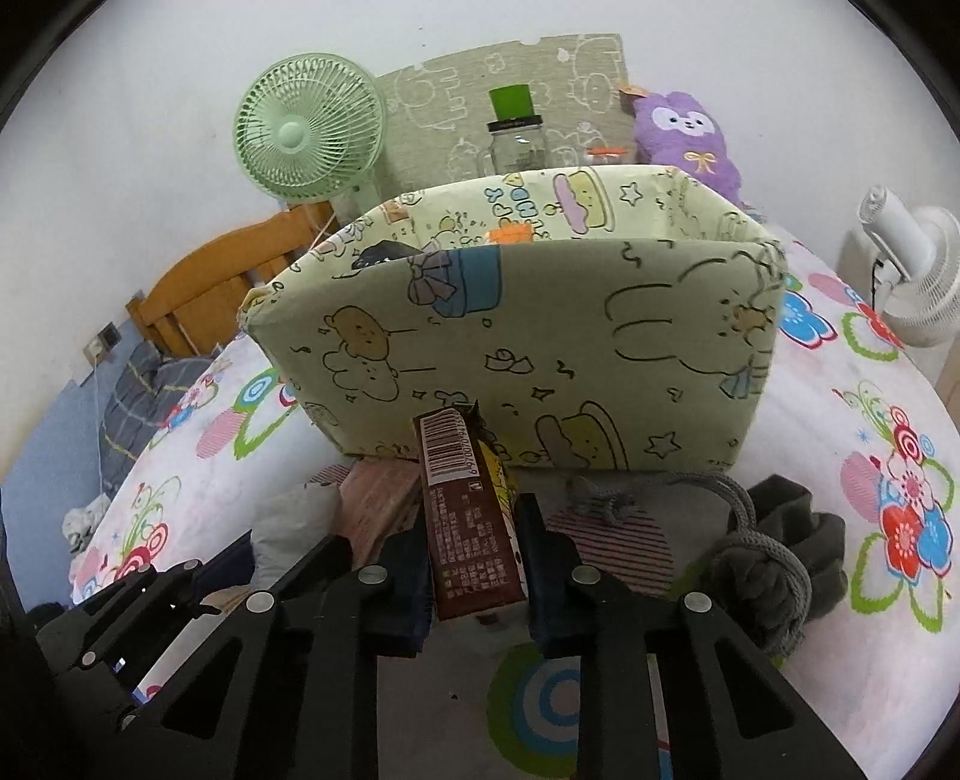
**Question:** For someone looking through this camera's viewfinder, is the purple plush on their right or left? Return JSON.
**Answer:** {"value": "right"}

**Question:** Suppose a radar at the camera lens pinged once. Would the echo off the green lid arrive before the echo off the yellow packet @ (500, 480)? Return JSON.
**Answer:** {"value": "no"}

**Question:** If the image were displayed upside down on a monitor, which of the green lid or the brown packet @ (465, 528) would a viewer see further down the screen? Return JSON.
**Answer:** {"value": "the green lid"}

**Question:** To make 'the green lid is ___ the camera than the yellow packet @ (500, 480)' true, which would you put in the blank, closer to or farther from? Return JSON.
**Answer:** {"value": "farther from"}

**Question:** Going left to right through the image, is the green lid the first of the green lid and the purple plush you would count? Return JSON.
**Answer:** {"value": "yes"}

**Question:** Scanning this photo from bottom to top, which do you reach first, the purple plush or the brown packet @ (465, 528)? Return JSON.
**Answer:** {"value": "the brown packet"}

